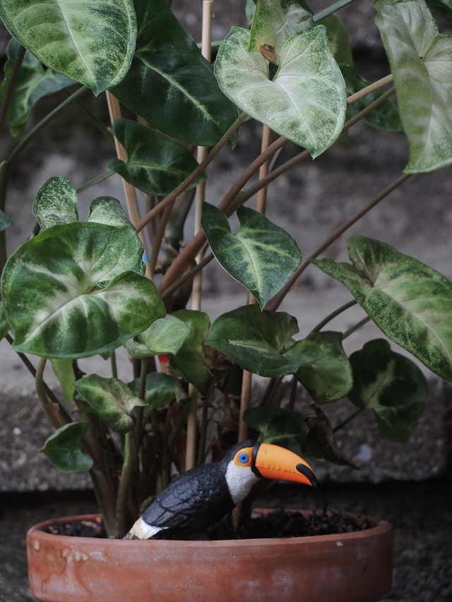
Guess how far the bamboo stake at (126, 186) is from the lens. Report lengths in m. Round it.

0.62

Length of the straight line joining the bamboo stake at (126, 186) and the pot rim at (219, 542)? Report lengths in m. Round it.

0.25

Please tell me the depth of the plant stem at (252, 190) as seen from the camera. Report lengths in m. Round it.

0.57

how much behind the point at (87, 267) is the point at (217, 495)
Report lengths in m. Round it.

0.10

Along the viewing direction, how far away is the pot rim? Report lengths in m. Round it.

0.52

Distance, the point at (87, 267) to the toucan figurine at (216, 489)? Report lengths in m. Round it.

0.18

